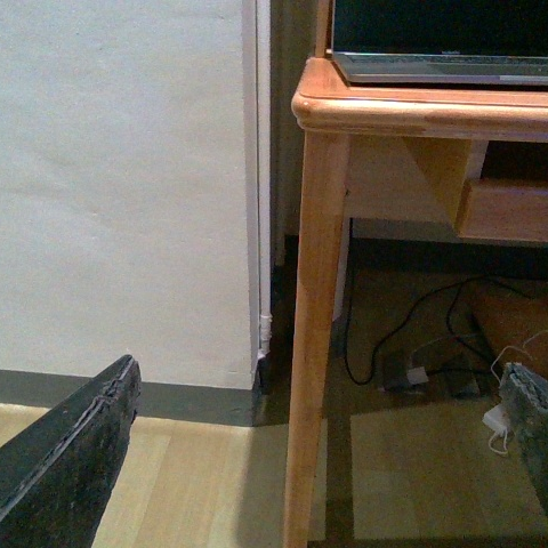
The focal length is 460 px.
Input: Estimate the distance from the fingertips to the desk leg near x=327, y=148. Report lengths in cm. A rough figure will do. Number only.
Output: 30
